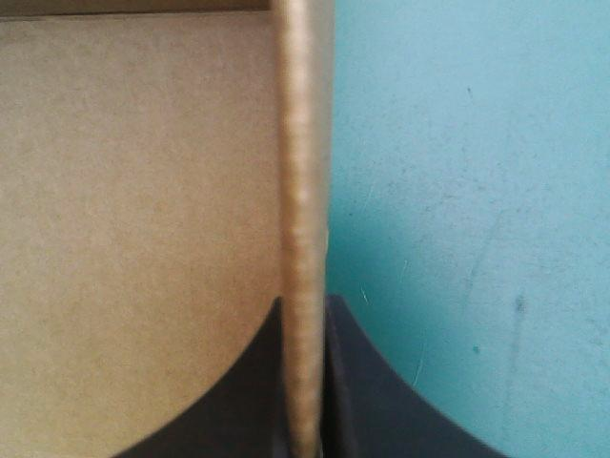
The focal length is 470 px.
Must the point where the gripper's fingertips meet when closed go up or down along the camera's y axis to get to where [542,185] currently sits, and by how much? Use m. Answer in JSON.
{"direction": "up", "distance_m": 0.046}

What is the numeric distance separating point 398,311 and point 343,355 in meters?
0.230

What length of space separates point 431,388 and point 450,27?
0.809 ft

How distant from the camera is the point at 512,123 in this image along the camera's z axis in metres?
0.315

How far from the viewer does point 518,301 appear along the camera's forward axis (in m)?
0.294

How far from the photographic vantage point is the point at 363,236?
325 millimetres

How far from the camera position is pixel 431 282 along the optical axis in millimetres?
308

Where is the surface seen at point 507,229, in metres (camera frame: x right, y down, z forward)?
(0.130, 0.014, 0.303)

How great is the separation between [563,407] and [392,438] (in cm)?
26.9

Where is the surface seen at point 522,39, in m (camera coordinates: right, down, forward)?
(0.149, -0.114, 0.324)

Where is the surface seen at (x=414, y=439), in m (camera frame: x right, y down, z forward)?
(0.015, 0.031, 0.063)

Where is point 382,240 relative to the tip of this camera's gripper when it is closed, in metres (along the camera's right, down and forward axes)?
(0.052, -0.009, 0.199)

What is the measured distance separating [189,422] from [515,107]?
31.1 centimetres

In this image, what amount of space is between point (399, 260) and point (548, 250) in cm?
9.1

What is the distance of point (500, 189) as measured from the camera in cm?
30.9

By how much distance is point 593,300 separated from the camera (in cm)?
28.4

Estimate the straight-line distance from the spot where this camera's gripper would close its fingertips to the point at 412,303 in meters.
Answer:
0.201

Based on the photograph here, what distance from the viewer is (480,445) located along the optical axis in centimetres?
6.2

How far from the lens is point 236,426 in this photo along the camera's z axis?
0.066m

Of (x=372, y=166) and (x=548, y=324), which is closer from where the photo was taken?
(x=548, y=324)

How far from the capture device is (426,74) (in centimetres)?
33.6

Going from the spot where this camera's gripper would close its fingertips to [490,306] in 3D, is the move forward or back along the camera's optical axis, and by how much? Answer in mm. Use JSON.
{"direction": "forward", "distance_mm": 175}

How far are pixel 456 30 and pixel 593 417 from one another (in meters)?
0.262

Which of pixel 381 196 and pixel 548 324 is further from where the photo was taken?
pixel 381 196
